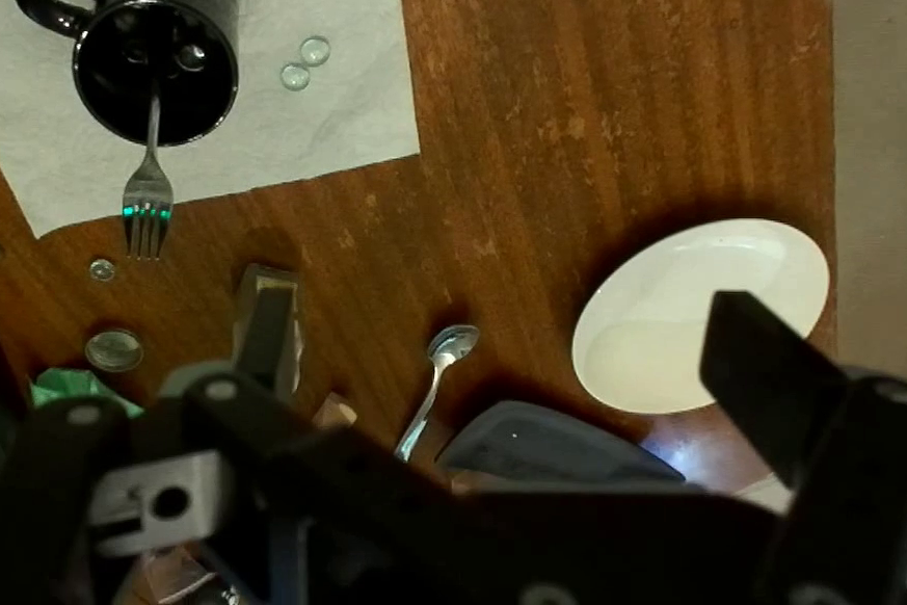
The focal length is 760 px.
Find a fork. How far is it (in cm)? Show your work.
Position in the image: (147, 195)
Edge pixels: (144, 258), (155, 81)
Size in the image = sqrt((155 - 144)^2 + (258 - 81)^2) = 177 px
Actual size: about 9.9 cm
Depth = focal length * actual size / size in the image = 760 * 9.9 / 177 = 42.5 cm
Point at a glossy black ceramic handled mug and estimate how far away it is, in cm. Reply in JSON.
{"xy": [156, 31], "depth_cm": 42.3}
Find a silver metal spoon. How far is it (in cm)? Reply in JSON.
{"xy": [456, 338], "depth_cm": 62.9}
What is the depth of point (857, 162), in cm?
155.3
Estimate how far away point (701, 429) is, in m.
0.770
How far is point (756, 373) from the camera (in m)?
0.140
